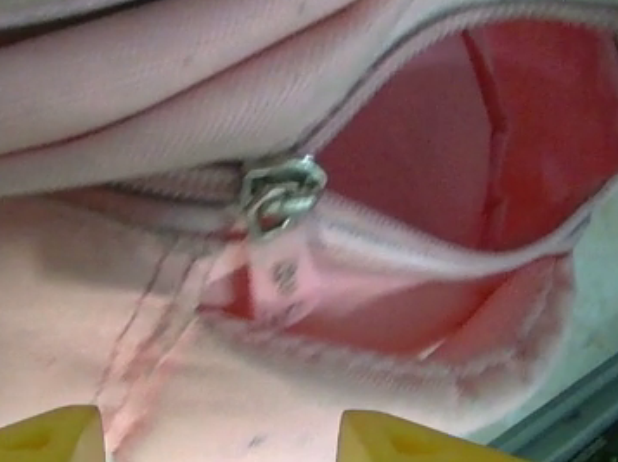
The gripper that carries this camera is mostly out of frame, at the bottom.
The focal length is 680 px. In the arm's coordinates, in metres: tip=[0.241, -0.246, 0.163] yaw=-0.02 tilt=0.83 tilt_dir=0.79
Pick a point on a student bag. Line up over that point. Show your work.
Student bag: at (21, 120)
Spot straight below the gripper: (84, 396)
Error right in the picture ≈ -0.024 m
Error up in the picture ≈ 0.046 m
Picture right, in the arm's axes = (cos(yaw), sin(yaw)) = (cos(-0.02), sin(-0.02)) = (1.000, -0.020)
Picture up, in the arm's axes = (-sin(yaw), cos(yaw)) = (0.020, 1.000)
Move = error right × picture right + error up × picture up = -0.024 × (1.000, -0.020) + 0.046 × (0.020, 1.000) = (-0.023, 0.046) m
Target = tip + move = (0.241, -0.246) + (-0.023, 0.046) = (0.218, -0.200) m
Length of the move = √((-0.023)² + 0.046²) = 0.051 m
Lined up before moving (within 0.02 m)? 0.051 ≥ 0.02, so no
